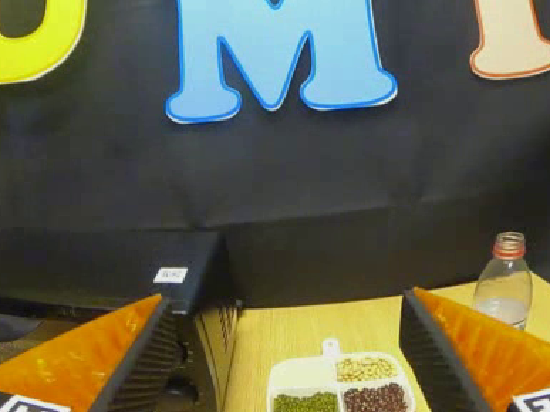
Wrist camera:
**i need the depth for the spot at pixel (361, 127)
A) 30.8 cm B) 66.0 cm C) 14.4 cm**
B) 66.0 cm

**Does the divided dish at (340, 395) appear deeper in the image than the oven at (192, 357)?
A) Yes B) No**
A) Yes

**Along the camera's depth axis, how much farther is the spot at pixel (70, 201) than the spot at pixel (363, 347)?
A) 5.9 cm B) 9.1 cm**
B) 9.1 cm

